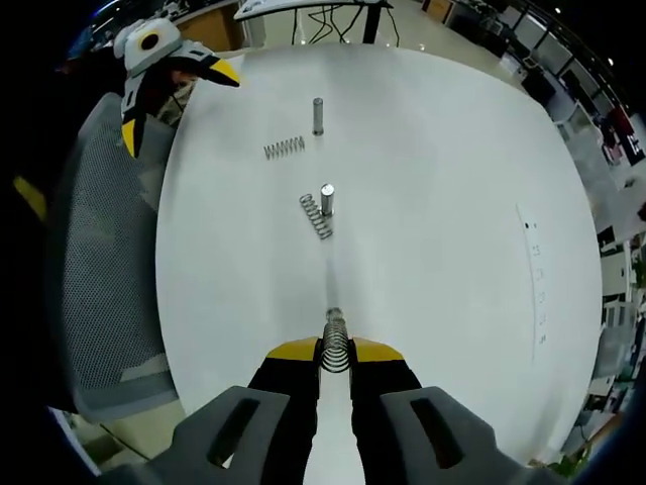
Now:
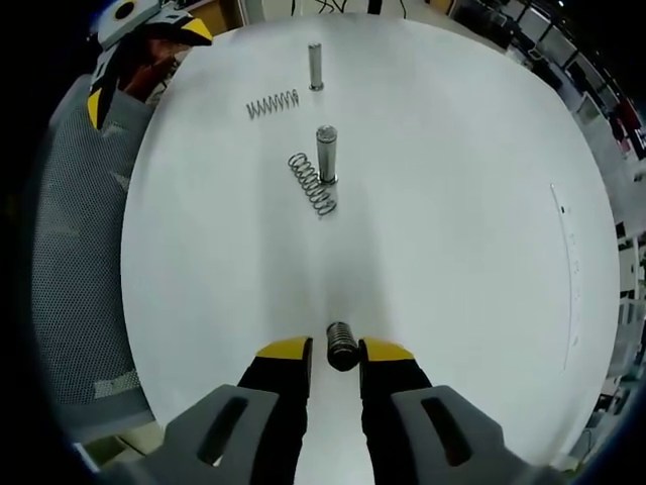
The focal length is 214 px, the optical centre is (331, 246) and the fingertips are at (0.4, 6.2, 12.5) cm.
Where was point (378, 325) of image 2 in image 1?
[363, 328]
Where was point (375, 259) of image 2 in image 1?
[360, 271]
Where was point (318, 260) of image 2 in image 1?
[320, 271]
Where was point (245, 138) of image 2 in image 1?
[260, 173]
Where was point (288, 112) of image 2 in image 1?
[296, 155]
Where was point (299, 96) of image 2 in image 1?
[304, 142]
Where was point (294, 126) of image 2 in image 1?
[300, 169]
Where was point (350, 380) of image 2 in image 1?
[342, 381]
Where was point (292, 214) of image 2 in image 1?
[298, 239]
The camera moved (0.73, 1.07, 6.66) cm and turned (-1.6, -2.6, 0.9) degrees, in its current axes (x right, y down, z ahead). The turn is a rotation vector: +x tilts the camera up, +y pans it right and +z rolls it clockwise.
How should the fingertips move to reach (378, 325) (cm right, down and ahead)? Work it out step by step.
In image 1: (363, 328)
Lens distortion: small
Without the rotation = (363, 328) rotated by (1.6, 2.6, -0.9) degrees = (374, 321)
Shift in x = 374 - 378 = -4 px, too small to triangulate
Depth by eye ≈ 14.5 cm
Right of the camera ≈ 3.4 cm
Down from the camera ≈ 5.7 cm
Offset = (right, down, depth) - fingertips = (3.4, 5.7, 14.5) - (0.4, 6.2, 12.5) = (3.0, -0.5, 2.0) cm
Would closing now pinch that exact spot? no
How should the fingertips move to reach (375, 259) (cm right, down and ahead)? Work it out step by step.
In image 1: (360, 271)
Lens distortion: small
Without the rotation = (360, 271) rotated by (1.6, 2.6, -0.9) degrees = (370, 265)
Shift in y = 265 - 259 = 6 px, too small to triangulate
Depth by eye ≈ 15.4 cm
Right of the camera = (x - centre x) × depth / focal length = (375 - 331) × 15.4 / 214 = 3.2 cm
Down from the camera = (y - centre y) × depth / focal length = (259 - 246) × 15.4 / 214 = 0.9 cm
Offset = (right, down, depth) - fingertips = (3.2, 0.9, 15.4) - (0.4, 6.2, 12.5) = (2.8, -5.3, 2.9) cm
Would closing now pinch that exact spot? no
